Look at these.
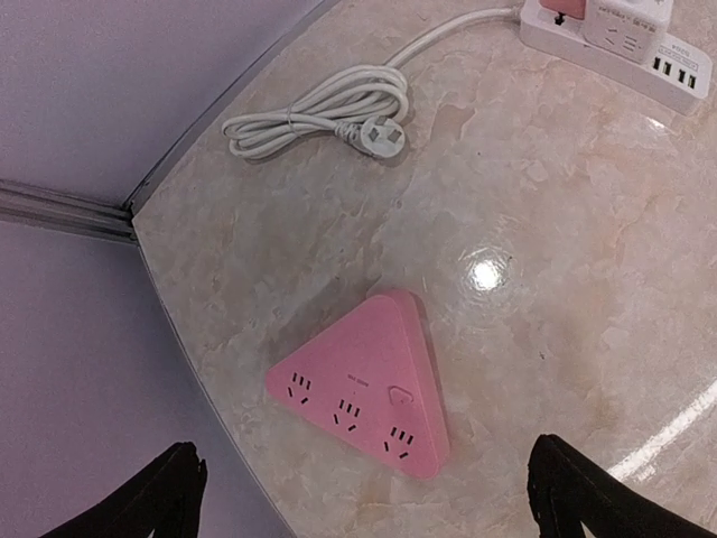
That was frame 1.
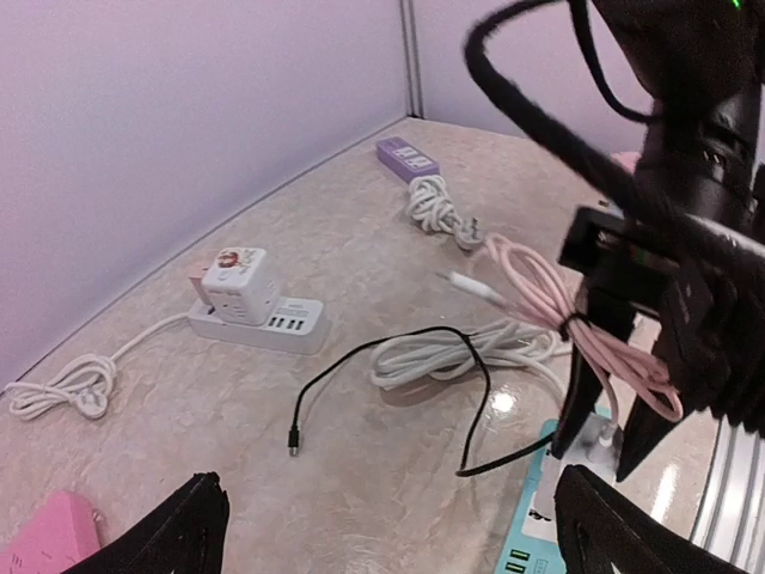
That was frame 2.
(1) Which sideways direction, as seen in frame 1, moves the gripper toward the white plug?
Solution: right
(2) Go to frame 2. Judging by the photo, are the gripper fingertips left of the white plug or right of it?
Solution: right
